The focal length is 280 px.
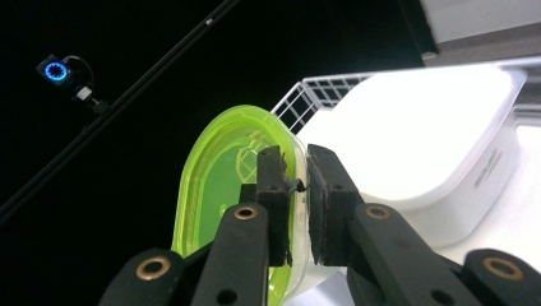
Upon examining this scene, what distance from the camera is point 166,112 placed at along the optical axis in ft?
3.50

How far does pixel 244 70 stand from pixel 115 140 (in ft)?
1.88

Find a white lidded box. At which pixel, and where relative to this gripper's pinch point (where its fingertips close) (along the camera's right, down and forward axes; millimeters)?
[433, 139], offset (87, -14, 50)

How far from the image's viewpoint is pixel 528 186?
17.1cm

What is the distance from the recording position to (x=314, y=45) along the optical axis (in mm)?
1305

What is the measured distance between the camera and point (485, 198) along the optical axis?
0.538 ft

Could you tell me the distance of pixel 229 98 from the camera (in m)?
1.17

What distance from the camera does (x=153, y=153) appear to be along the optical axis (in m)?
1.07

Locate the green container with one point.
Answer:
(217, 191)

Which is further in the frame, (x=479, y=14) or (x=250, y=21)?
(x=479, y=14)

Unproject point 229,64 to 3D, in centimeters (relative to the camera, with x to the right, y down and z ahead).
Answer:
(-16.9, -36.4, 114.1)

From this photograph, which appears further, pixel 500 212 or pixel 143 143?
pixel 143 143

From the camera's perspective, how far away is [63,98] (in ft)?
3.00

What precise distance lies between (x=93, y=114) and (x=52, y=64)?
0.19m

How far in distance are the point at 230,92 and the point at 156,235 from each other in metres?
0.67

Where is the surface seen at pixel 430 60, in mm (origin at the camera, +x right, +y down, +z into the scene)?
(979, -562, 1680)

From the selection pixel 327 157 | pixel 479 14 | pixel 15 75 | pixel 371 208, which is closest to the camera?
pixel 371 208

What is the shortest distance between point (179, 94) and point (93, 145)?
0.35 m

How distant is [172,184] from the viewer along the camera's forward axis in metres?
1.14
